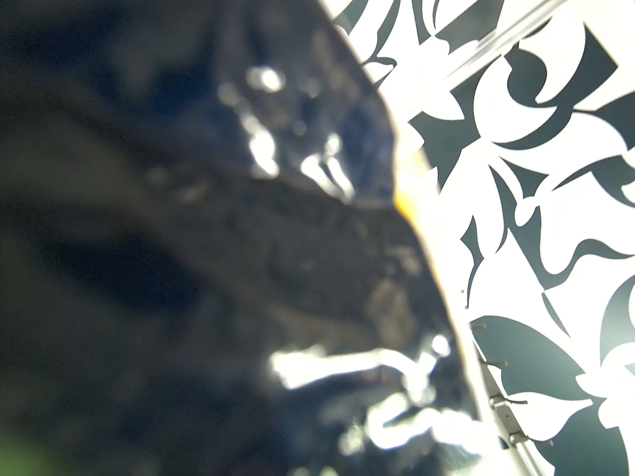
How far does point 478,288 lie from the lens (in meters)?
0.590

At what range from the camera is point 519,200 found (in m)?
0.547

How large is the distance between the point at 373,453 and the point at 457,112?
665mm

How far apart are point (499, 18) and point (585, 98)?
22.4cm

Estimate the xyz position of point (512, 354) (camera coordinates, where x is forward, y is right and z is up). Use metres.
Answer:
(0.568, 0.424, -0.235)

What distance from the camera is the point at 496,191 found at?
1.851ft

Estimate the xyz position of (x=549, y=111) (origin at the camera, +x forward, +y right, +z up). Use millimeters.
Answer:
(516, 475, 243)

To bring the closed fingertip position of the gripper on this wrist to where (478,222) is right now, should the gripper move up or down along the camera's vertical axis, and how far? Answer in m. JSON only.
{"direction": "up", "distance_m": 0.080}

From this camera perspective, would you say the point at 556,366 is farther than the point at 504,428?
No

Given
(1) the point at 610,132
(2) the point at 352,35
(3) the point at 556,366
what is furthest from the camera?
(3) the point at 556,366

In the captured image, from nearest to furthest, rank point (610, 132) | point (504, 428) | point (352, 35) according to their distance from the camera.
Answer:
point (352, 35), point (610, 132), point (504, 428)

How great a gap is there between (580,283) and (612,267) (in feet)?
0.186

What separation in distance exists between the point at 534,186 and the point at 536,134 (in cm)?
10.0

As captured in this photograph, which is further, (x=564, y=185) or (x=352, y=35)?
(x=564, y=185)

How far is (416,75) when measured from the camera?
1.763 ft

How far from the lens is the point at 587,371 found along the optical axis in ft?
1.686

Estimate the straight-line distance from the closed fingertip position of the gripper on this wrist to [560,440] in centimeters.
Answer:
75.0

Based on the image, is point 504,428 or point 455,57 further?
point 504,428

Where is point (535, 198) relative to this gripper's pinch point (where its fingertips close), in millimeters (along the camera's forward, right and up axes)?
(439, 454, 125)

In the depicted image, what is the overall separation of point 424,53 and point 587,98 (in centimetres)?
33.4

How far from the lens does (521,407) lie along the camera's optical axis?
1.854 ft

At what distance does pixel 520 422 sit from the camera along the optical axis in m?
0.564

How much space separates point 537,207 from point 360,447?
2.062 ft

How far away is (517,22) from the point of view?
512mm

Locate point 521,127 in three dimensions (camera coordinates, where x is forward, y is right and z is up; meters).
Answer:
(0.537, 0.433, 0.219)

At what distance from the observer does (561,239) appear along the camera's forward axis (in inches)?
20.45
